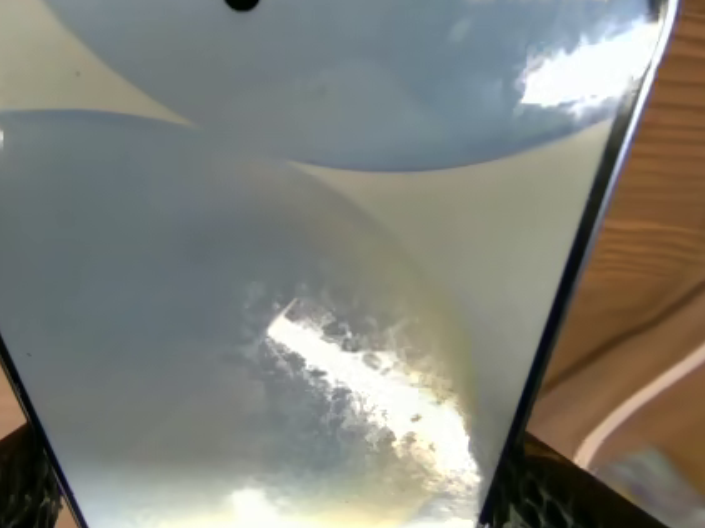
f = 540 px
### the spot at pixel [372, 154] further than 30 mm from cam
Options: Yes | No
Yes

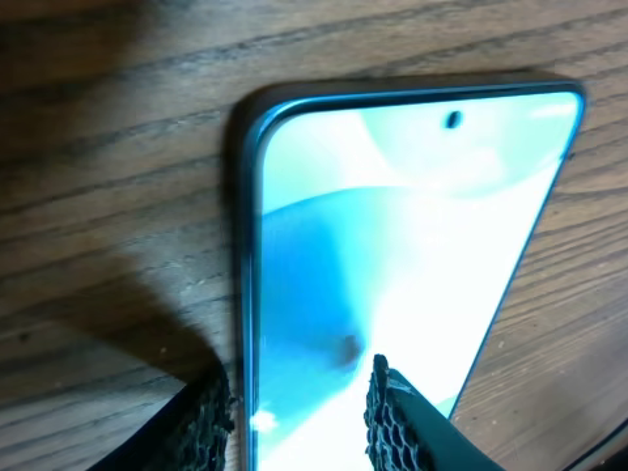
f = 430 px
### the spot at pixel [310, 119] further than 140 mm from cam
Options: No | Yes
No

